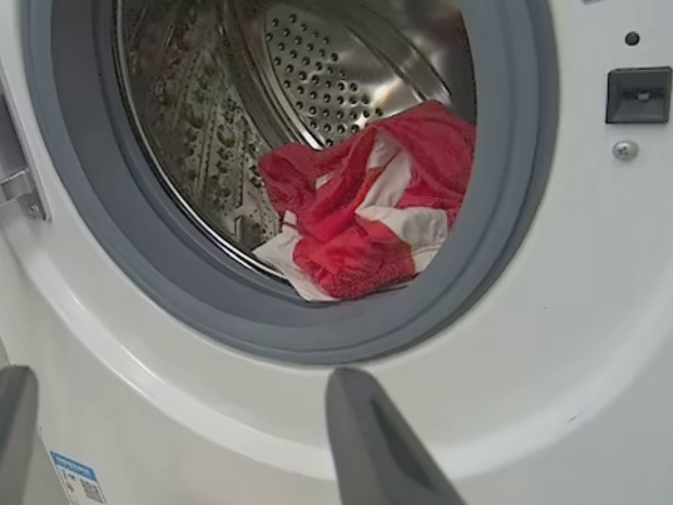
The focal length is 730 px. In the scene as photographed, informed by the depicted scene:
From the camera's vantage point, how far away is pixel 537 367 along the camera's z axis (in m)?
0.382

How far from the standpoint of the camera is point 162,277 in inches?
19.10

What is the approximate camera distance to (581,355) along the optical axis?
366 millimetres

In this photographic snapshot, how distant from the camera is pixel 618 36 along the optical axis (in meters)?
0.301

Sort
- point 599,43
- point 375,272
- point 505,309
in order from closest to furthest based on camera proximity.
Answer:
point 599,43, point 505,309, point 375,272

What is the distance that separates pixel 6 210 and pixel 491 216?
0.345 metres

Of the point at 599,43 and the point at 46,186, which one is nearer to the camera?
the point at 599,43

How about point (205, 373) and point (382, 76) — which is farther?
point (382, 76)

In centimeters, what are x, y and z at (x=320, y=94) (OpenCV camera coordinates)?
(-1.7, -14.7, 70.0)

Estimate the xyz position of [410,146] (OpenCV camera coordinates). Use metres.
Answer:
(0.046, -0.068, 0.503)

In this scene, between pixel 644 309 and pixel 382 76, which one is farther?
pixel 382 76

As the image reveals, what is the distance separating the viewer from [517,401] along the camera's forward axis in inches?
15.56

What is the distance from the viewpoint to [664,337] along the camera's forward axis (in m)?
0.330

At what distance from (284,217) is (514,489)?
0.973 feet

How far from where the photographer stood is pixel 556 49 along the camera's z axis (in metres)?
0.314

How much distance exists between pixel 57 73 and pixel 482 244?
0.900 feet

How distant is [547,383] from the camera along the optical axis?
38.1 centimetres

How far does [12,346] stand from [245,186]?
25.3 centimetres

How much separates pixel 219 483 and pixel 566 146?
1.134 ft

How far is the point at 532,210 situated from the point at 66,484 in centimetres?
53.5

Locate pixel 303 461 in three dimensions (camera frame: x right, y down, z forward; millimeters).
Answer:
(-22, 138, 483)

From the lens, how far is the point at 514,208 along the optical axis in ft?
1.144

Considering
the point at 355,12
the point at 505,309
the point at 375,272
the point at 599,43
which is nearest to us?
the point at 599,43
